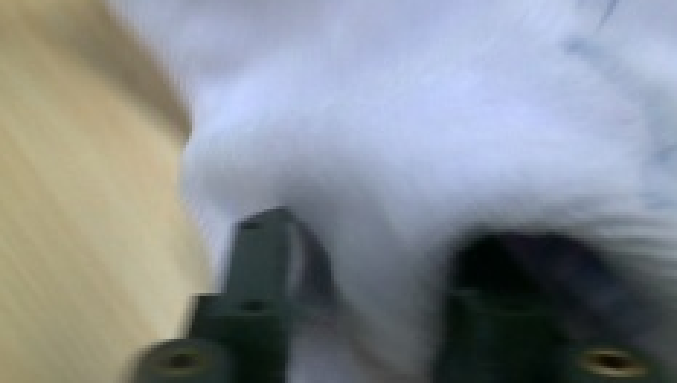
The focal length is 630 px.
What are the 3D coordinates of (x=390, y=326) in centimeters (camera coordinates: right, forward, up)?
(0.7, 9.1, -2.0)

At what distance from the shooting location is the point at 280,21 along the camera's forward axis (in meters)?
0.17

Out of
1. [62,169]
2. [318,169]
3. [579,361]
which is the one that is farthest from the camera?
[62,169]

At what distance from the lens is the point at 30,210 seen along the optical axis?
18.1 cm

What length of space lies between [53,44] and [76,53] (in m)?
0.01

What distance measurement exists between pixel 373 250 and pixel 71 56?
17.4 cm

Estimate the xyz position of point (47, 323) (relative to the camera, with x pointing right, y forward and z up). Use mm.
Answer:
(-75, 157, -34)

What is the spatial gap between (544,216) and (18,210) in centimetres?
15.5

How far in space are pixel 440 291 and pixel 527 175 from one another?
0.02 m

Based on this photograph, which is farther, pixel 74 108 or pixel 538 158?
pixel 74 108

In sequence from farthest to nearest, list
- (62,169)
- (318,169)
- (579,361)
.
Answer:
(62,169), (318,169), (579,361)

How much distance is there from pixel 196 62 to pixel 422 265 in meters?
0.12

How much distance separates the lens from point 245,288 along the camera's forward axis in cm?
8.2

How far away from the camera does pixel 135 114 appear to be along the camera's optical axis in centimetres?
20.0

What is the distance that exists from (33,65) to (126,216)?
8.6cm

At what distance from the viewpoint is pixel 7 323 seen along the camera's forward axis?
0.16 metres

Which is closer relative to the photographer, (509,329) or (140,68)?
(509,329)

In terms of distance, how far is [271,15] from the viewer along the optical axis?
6.89 inches

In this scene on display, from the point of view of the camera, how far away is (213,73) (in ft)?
0.58

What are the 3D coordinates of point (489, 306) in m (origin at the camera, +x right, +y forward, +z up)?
(0.018, 0.078, -0.014)

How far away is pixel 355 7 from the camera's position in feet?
0.54

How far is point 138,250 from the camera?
0.551ft

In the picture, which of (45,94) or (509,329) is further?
(45,94)
